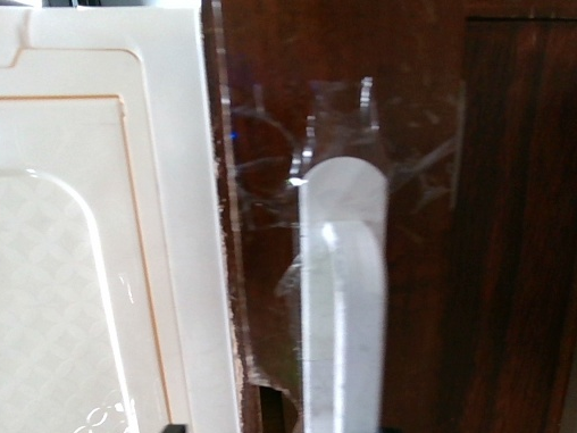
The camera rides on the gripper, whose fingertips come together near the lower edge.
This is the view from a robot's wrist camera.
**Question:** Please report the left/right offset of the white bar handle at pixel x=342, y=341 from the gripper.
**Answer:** Roughly 2.2 centimetres right for the white bar handle at pixel x=342, y=341.

